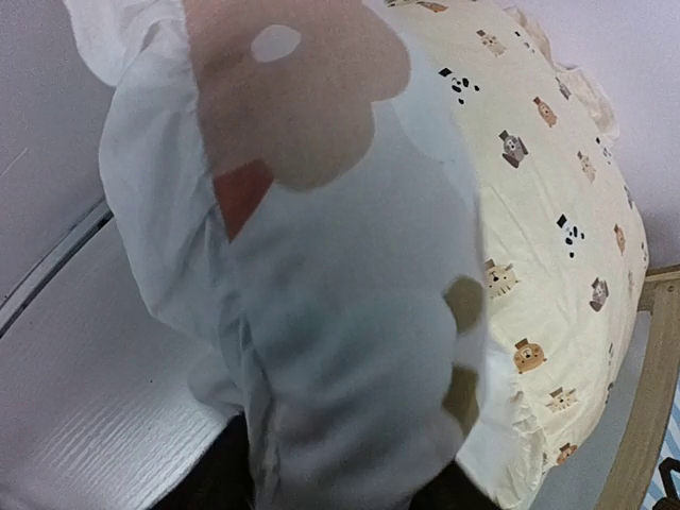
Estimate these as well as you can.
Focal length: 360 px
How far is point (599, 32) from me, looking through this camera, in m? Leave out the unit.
0.33
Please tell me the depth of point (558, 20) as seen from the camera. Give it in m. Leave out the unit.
0.36
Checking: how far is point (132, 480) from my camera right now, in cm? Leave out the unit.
18
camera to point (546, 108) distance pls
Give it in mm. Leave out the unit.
273
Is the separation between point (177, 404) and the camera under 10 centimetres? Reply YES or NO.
NO
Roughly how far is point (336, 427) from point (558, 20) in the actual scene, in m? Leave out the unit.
0.55
